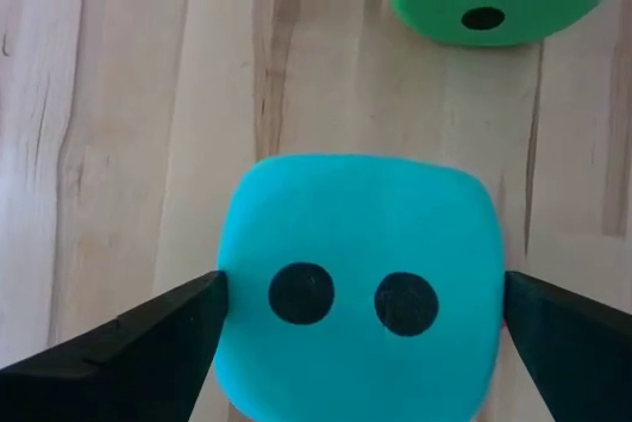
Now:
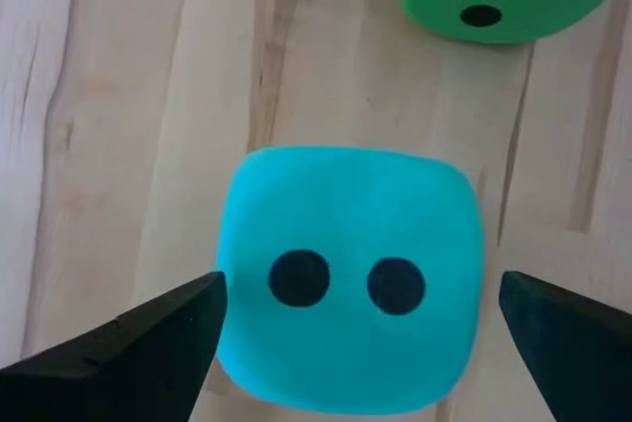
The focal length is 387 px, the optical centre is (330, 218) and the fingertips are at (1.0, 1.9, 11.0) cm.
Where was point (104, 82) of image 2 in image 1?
[111, 124]
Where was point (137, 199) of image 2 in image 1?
[148, 235]
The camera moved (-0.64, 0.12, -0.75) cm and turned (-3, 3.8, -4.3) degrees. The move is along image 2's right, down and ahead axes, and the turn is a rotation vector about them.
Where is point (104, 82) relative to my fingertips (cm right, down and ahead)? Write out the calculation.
In image 1: (111, 124)
Lens distortion: small
Corrected for the turn = (111, 124) rotated by (3, -3.8, 4.3) degrees = (81, 80)
Disparity in x = 81 - 104 = -23 px
Pixels from centre = 81 - 330 = -249 px
Depth = (focal length * move right - pixels from centre * move ahead) / disparity = (387 * (-0.64) - (-249) * (-0.75)) / (-23) = (-247.68 - 186.75) / (-23) = -434.43 / (-23) = 18.9 cm
Right of the camera ~ -11.2 cm
Down from the camera ~ -6.7 cm
From the fingertips = (right, down, depth) - fingertips = (-11.2, -6.7, 18.9) - (1.0, 1.9, 11.0) = (-12.2, -8.6, 7.9) cm
Between the fingers? no
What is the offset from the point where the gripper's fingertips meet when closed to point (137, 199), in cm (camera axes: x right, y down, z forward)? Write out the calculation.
In image 1: (148, 235)
Lens distortion: small
Corrected for the turn = (148, 235) rotated by (3, -3.8, 4.3) degrees = (116, 200)
Disparity in x = 116 - 137 = -21 px
Pixels from centre = 116 - 330 = -214 px
Depth = (focal length * move right - pixels from centre * move ahead) / disparity = (387 * (-0.64) - (-214) * (-0.75)) / (-21) = (-247.68 - 160.5) / (-21) = -408.18 / (-21) = 19.4 cm
Right of the camera = (x - centre x) * depth / focal length = (137 - 330) * 19.4 / 387 = -9.7 cm
Down from the camera = (y - centre y) * depth / focal length = (199 - 218) * 19.4 / 387 = -1.0 cm
From the fingertips = (right, down, depth) - fingertips = (-9.7, -1.0, 19.4) - (1.0, 1.9, 11.0) = (-10.7, -2.9, 8.4) cm
Between the fingers? no
